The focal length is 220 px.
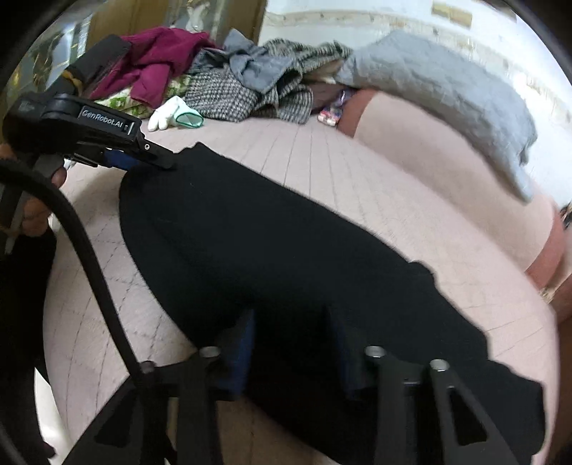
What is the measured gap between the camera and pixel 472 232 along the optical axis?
1.011ft

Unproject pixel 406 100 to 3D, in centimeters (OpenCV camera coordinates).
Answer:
(33.7, -43.0, 44.0)

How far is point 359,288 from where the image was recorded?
0.150 meters

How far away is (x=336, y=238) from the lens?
179 mm

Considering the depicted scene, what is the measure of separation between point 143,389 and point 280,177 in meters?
0.264

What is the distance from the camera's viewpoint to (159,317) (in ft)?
0.383

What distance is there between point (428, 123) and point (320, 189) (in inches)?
17.10

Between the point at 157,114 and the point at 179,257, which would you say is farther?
the point at 157,114

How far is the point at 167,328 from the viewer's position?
0.113m

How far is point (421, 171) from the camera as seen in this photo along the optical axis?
1.497ft

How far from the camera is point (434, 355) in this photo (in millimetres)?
121

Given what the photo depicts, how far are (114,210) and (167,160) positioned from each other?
0.075 metres

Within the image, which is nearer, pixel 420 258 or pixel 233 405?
pixel 233 405

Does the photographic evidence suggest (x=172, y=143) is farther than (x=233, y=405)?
Yes

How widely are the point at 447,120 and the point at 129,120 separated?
642 millimetres

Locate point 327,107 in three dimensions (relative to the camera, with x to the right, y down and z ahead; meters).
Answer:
(0.131, -0.468, 0.587)

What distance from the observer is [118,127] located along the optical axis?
0.103 m
